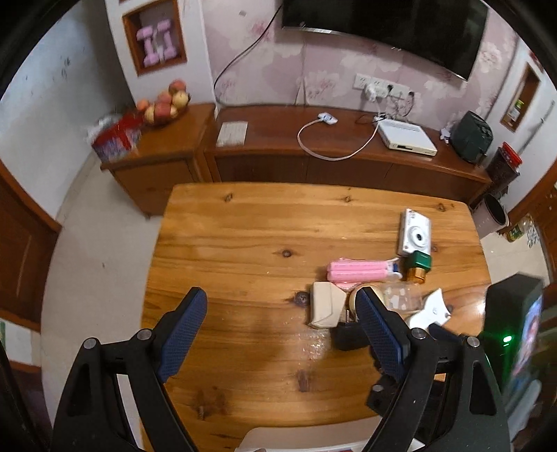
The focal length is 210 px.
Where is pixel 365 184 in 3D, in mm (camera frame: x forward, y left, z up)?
(1020, -441, 247)

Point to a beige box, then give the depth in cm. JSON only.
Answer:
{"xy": [325, 305], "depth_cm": 24.5}

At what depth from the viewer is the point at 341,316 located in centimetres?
24.3

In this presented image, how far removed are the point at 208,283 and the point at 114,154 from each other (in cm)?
76.8

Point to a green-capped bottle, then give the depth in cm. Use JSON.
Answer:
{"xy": [417, 266], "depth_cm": 26.1}

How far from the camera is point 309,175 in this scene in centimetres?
97.0

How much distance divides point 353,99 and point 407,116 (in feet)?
1.24

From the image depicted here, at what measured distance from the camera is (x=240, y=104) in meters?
1.01

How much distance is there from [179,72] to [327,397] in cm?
118.6

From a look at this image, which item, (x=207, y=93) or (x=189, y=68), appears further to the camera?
(x=207, y=93)

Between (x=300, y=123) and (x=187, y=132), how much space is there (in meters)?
0.52

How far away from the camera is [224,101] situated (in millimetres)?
985

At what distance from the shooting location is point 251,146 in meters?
0.83

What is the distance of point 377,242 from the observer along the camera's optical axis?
1.034 ft

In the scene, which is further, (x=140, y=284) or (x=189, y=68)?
(x=140, y=284)

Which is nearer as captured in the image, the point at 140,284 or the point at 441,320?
the point at 441,320

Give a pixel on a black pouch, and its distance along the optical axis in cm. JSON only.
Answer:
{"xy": [350, 335], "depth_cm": 22.5}

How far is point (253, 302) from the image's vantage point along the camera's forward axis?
26.8 cm

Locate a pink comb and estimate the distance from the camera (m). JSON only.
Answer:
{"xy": [356, 271], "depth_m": 0.252}

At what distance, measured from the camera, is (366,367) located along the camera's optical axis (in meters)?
0.23

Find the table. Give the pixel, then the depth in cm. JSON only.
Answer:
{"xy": [243, 250], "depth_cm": 30.3}

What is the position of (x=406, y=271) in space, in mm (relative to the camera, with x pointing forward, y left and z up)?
(288, -199, -61)
